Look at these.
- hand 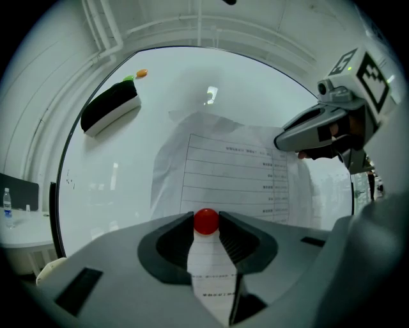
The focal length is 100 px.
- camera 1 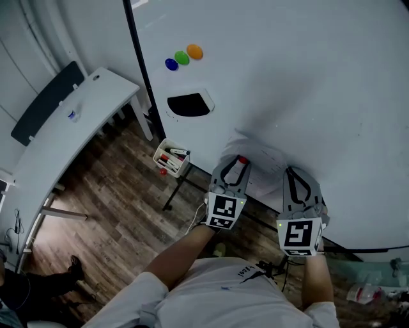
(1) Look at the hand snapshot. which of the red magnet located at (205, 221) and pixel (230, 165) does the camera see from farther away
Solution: The farther one is pixel (230, 165).
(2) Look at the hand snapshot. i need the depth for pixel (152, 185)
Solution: The depth is 0.102 metres.
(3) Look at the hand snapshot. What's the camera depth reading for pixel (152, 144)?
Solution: About 0.114 metres.
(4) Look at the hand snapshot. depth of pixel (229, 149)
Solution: The camera is 0.124 metres from pixel (229, 149).
